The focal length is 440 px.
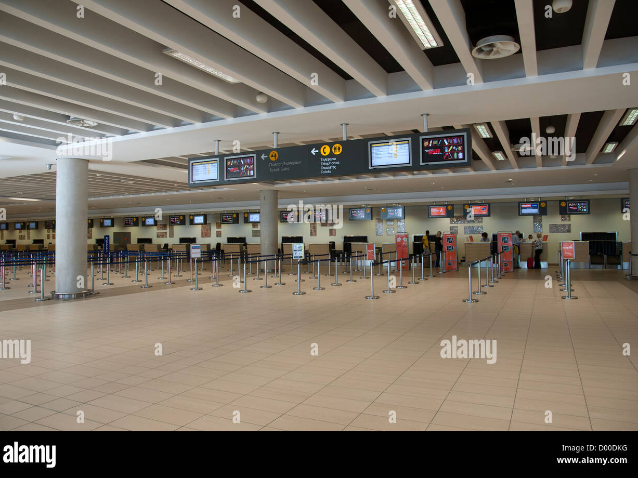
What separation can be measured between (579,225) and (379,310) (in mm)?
16784

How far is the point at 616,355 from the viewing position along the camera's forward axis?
18.3 feet

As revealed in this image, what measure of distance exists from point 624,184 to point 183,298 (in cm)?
1781

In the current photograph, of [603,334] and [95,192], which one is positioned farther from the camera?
[95,192]

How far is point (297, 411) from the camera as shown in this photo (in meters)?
3.83

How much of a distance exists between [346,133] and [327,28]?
3.38 metres

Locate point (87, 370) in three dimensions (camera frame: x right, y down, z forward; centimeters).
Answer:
(-278, 158, 520)

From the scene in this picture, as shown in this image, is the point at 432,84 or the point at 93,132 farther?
the point at 93,132

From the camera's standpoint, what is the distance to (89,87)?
6466mm

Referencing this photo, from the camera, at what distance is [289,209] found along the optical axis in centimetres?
2470

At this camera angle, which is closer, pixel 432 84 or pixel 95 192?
pixel 432 84

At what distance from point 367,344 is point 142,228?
29304 millimetres

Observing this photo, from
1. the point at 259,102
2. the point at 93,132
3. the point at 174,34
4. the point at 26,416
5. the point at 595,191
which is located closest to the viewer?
the point at 26,416

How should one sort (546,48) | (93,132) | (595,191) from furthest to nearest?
(595,191), (93,132), (546,48)

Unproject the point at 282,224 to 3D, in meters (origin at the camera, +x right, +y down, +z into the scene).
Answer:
(-2.30, -0.93, 27.42)

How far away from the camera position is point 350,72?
5.84 meters

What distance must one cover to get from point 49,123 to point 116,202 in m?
17.8

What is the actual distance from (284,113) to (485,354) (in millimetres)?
5035

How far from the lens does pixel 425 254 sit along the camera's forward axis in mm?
15292

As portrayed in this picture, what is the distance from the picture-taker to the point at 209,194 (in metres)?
20.8

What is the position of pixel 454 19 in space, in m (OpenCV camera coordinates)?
(1.38, -2.25, 4.47)

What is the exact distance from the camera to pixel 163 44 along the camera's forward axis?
5.58 metres
